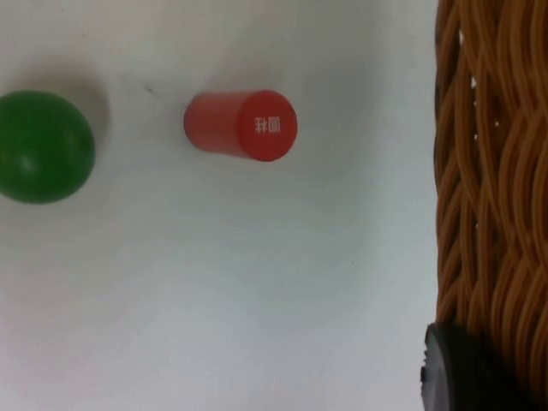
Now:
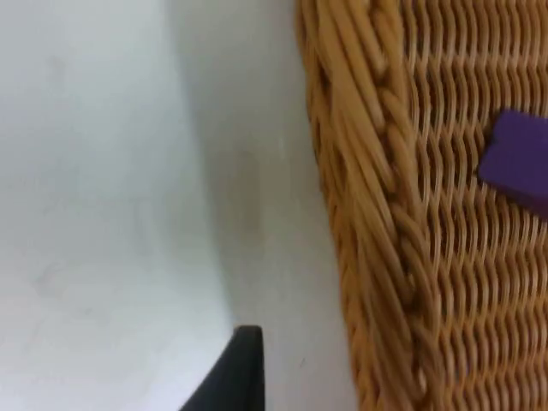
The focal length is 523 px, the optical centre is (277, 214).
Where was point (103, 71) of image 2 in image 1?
out of view
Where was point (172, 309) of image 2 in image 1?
out of view
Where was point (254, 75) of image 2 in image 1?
out of view
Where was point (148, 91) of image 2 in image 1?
out of view
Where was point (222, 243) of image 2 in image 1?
out of view
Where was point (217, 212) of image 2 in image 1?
out of view
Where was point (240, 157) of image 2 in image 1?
out of view
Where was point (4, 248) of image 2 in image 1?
out of view
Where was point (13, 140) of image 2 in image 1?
out of view
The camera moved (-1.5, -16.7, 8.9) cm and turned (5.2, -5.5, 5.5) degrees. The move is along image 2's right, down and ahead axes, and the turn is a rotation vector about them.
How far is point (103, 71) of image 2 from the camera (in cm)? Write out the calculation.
In image 1: out of view, so can't triangulate
Depth ≈ 15.5 cm
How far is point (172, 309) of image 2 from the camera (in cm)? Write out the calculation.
In image 1: out of view, so can't triangulate
Depth ≈ 16.6 cm
